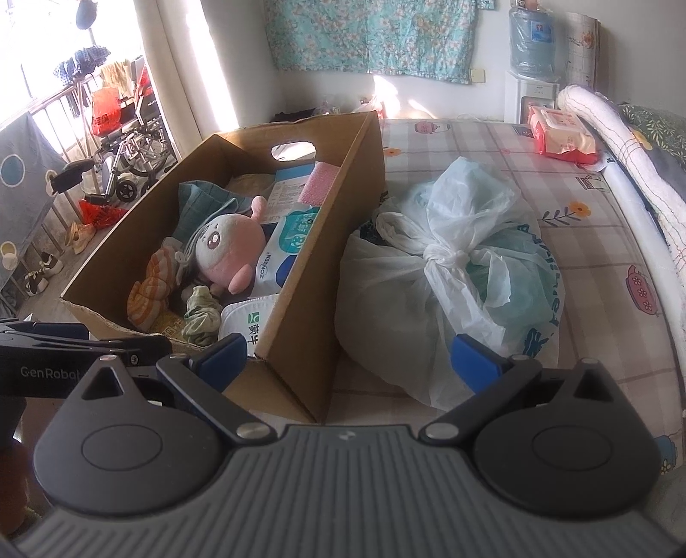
Input: The pink plush toy at (234, 249) vs the red tissue pack at (562, 137): is the first one nearer the camera? Write 1 for yes and 0 for no.
Output: 1
Input: How far away does the box at (335, 223) sit from the point where this was shot (cm)? Leave out the unit.
Output: 23.0
Input: How far away from the viewer does the knotted plastic bag at (450, 275) sit (cm)? Leave out the unit.
Output: 23.9
Input: I'm wondering how far the pink plush toy at (234, 249) is from the bed sheet at (472, 142). I need it in cm. Leave out the unit.
Output: 51.3
Input: Which is at less depth: point (443, 232) or the bed sheet at (472, 142)?
Output: point (443, 232)
Input: Does point (218, 79) lie farther from the camera than point (94, 234)? Write 1 for yes and 0 for no.
Output: 0
